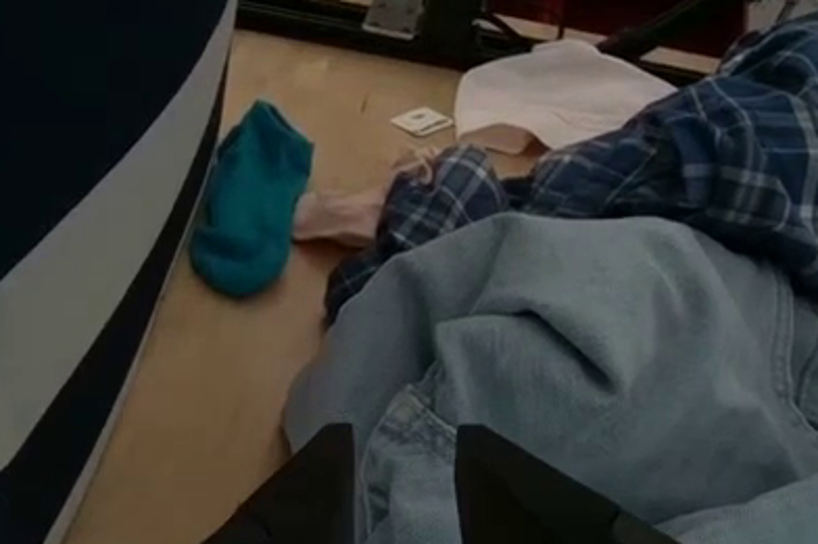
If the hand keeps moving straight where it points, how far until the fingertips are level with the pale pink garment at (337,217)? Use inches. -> 13.0 in or so.
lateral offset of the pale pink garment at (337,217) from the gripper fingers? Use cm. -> 1.6 cm left.
